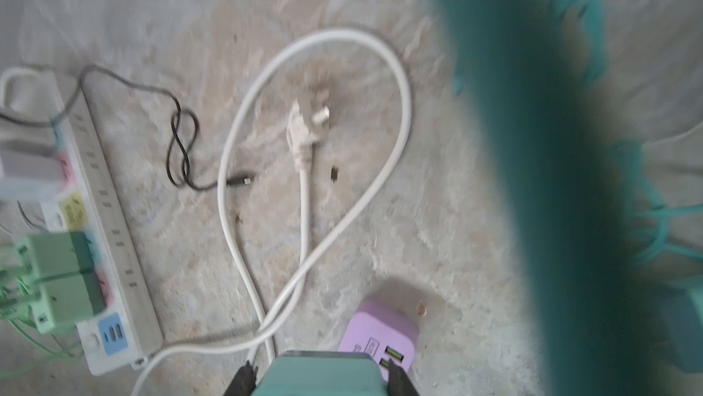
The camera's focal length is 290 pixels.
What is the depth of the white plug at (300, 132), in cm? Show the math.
Actual size ≈ 3.3 cm
Opposite edges: (286, 129), (325, 138)
Apparent size = √((325 - 286)² + (138 - 129)²) = 40 px
Distance = focal length × actual size / apparent size = 290 × 3.3 / 40 = 23.9 cm
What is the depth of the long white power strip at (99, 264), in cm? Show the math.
Actual size ≈ 24.5 cm
Opposite edges: (57, 125), (129, 363)
Apparent size = √((129 - 57)² + (363 - 125)²) = 249 px
Distance = focal length × actual size / apparent size = 290 × 24.5 / 249 = 28.5 cm
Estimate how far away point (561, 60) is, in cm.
19.3
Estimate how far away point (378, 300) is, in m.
0.24
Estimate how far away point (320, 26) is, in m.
0.25
